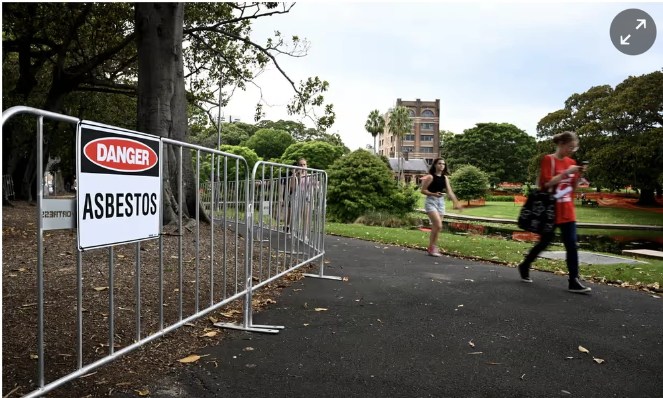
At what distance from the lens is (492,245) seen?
12.2m

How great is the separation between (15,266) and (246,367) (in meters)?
4.28

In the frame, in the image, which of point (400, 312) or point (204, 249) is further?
point (204, 249)

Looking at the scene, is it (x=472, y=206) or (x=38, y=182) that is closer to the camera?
(x=38, y=182)

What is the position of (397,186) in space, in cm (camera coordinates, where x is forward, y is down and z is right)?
(2820, -75, 392)

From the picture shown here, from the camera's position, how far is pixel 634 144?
35.0 meters

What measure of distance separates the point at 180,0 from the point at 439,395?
27.8ft

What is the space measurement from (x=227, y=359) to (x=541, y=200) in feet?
15.1

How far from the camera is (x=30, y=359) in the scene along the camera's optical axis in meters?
3.51

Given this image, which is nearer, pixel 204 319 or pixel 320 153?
pixel 204 319

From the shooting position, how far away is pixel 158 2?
880 cm

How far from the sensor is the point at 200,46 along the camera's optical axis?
16719 mm

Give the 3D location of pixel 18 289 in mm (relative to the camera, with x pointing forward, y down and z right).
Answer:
(5078, 972, -3353)

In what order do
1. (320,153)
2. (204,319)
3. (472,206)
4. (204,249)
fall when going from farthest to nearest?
(320,153) → (472,206) → (204,249) → (204,319)

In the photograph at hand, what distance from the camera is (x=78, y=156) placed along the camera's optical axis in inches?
107

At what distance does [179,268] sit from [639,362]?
3.94 m

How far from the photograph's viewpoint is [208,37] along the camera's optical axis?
16688mm

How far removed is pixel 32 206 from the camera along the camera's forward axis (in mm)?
18797

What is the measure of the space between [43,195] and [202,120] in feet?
67.4

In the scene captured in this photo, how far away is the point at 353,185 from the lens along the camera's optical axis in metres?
26.1

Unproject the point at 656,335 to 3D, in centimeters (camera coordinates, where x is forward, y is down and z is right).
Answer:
(473, 136, 324)

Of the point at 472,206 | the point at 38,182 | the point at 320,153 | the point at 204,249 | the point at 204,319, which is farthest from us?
the point at 320,153

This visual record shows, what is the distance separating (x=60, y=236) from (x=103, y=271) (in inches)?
121
